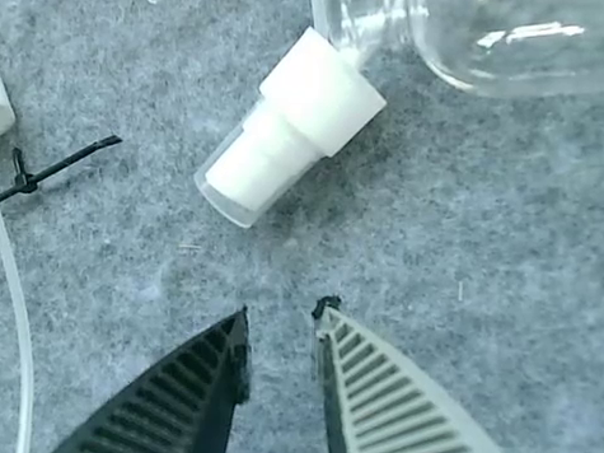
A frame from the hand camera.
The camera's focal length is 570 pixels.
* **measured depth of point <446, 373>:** 5.0 in
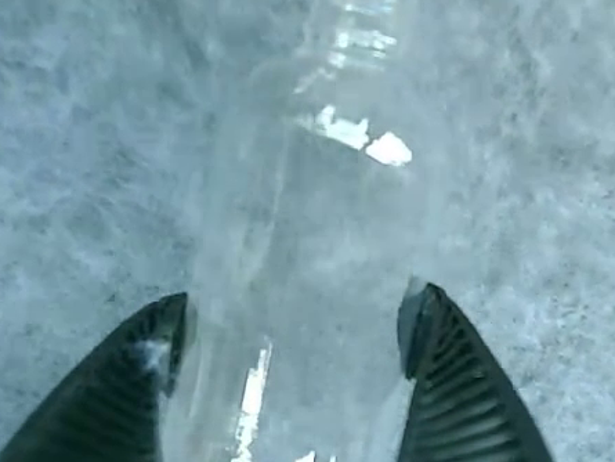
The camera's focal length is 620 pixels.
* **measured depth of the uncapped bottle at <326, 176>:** 5.1 in
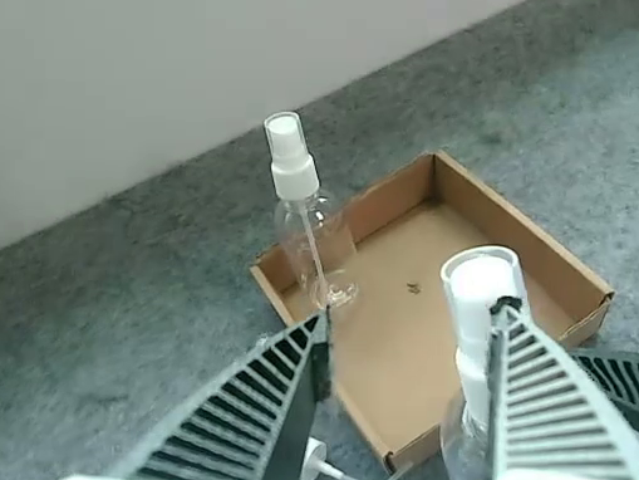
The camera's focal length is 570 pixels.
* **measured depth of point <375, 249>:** 15.8 in
